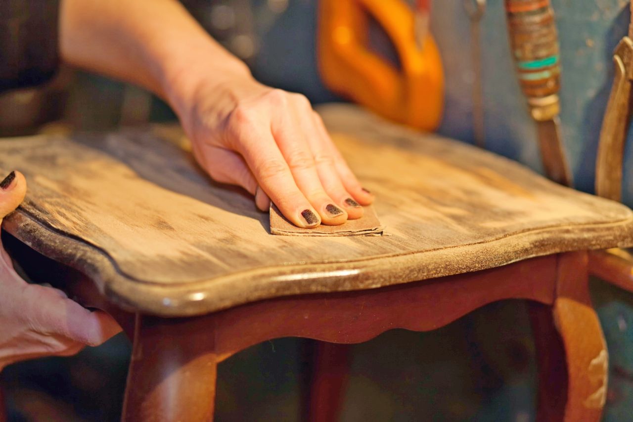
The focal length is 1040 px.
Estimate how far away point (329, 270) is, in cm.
63.2
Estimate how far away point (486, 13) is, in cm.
88.5
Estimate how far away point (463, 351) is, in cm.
100.1
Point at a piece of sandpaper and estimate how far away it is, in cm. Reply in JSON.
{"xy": [323, 230], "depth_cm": 68.5}
